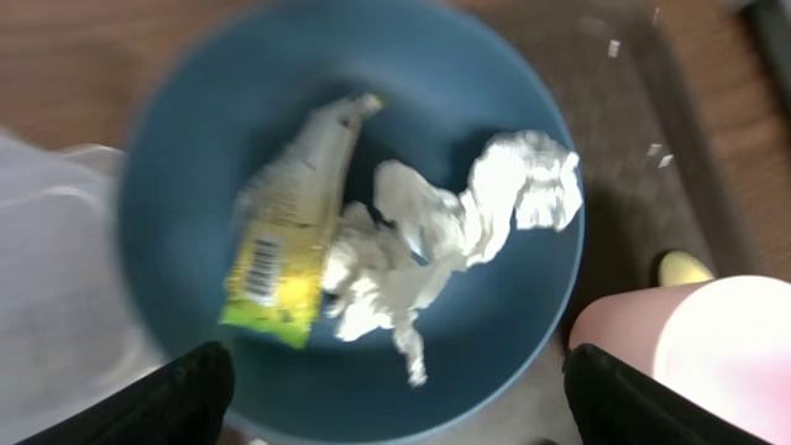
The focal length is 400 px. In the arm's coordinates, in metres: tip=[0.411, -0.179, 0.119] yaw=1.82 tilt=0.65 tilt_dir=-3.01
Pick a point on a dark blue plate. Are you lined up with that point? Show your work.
Dark blue plate: at (312, 51)
Where the gripper would land if lowered straight down: (376, 332)
Error right in the image ≈ -0.037 m
Error up in the image ≈ 0.145 m
Image right, in the arm's axes = (cos(yaw), sin(yaw)) = (cos(1.82), sin(1.82)) = (-0.247, 0.969)
Image up, in the arm's axes = (-sin(yaw), cos(yaw)) = (-0.969, -0.247)
Move = error right · image right + error up · image up = -0.037 · (-0.247, 0.969) + 0.145 · (-0.969, -0.247) = (-0.131, -0.072) m
New position = tip + move = (0.411, -0.179) + (-0.131, -0.072) = (0.280, -0.251) m
Distance to move = √((-0.131)² + (-0.072)²) = 0.149 m
Lined up (within 0.02 m)? 0.149 ≥ 0.02, so no
